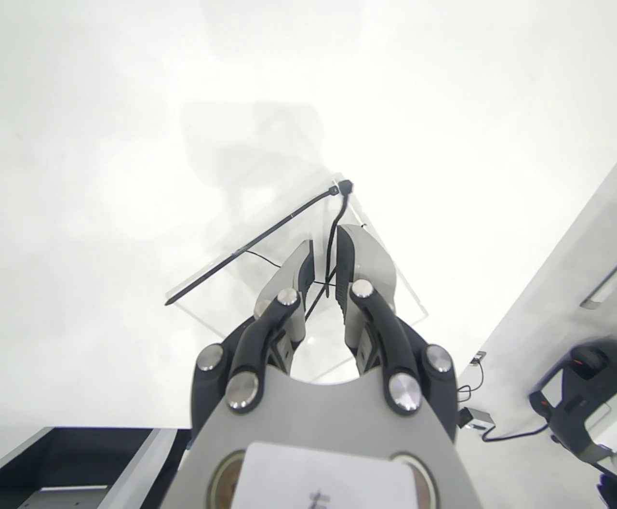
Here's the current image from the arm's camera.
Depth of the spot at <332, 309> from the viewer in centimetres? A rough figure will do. About 17 centimeters.
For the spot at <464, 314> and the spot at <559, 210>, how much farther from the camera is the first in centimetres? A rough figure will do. About 3 centimeters.
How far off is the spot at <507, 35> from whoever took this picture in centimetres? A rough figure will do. About 10 centimeters.
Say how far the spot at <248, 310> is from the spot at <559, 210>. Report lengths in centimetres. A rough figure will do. About 23 centimeters.
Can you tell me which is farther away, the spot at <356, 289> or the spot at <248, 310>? The spot at <248, 310>.
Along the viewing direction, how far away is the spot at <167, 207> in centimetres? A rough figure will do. About 12 centimeters.
